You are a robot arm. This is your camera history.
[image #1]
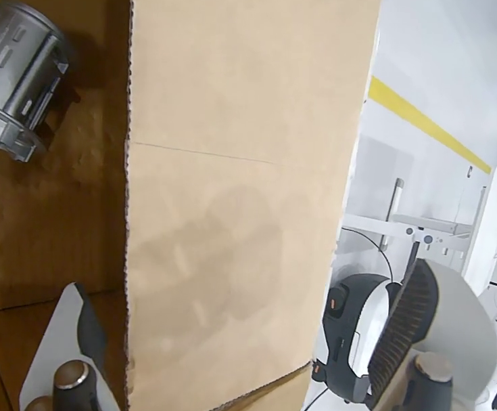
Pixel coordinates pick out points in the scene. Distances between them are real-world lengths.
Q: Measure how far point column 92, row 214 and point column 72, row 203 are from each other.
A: 1.7 cm
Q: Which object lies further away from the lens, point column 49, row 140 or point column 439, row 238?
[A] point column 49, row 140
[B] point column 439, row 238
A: [B]
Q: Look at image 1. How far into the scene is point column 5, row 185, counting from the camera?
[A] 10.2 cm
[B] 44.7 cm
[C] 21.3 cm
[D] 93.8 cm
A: [C]
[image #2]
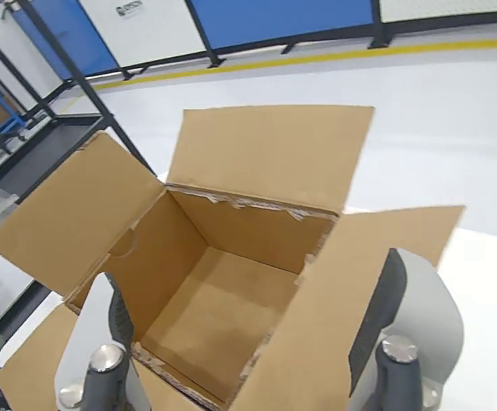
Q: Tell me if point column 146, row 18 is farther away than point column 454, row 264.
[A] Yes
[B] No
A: [A]
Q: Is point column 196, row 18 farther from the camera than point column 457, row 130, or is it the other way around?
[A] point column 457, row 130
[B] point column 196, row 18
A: [B]
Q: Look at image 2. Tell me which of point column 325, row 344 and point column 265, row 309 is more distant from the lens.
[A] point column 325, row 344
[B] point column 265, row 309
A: [B]
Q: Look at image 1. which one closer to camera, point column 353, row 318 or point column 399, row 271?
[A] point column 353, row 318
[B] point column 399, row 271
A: [A]
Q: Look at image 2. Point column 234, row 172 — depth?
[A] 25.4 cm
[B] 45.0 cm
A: [B]
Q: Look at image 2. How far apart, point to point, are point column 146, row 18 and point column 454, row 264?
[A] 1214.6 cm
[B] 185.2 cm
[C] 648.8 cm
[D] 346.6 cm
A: [D]
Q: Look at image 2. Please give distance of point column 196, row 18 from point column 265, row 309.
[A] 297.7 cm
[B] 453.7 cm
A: [A]
